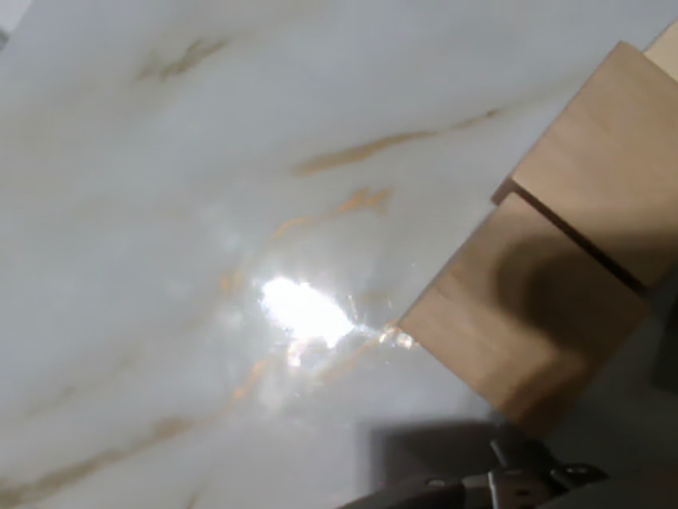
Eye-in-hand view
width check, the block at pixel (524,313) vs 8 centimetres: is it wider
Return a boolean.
False
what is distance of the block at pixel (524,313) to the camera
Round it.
Estimated at 20 centimetres.
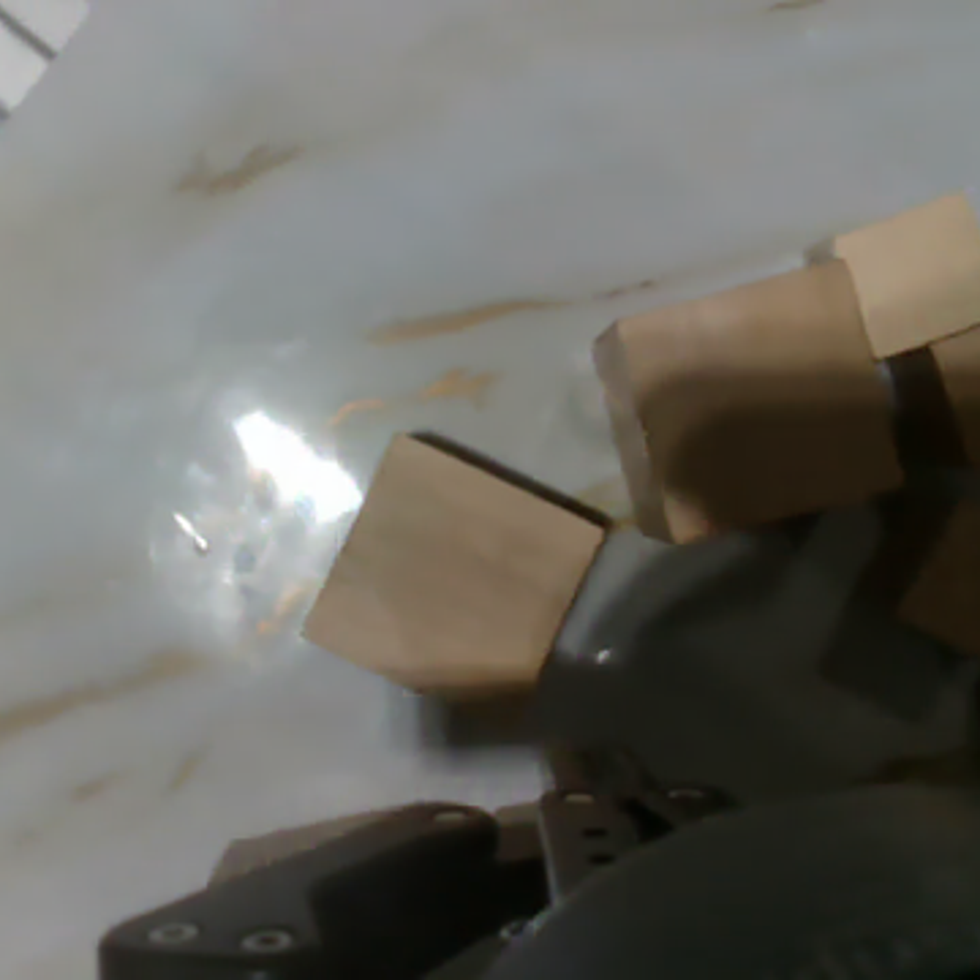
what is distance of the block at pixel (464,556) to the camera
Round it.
Estimated at 26 centimetres.
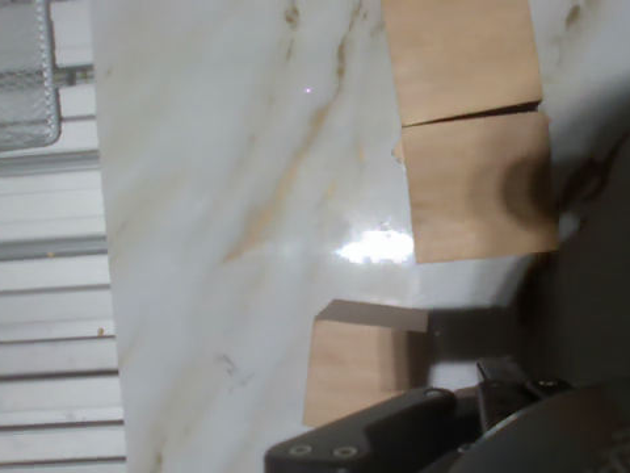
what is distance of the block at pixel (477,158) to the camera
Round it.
Estimated at 21 centimetres.
